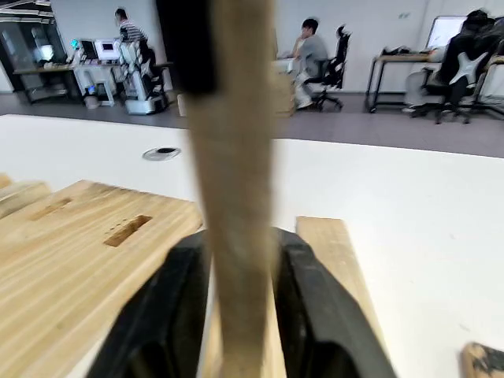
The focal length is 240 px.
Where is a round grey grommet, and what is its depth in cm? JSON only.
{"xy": [160, 153], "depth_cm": 37.1}
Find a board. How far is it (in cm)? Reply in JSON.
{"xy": [83, 247], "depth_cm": 18.1}
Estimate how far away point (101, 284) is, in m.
0.153
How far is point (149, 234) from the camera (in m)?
0.190
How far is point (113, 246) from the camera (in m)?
0.181
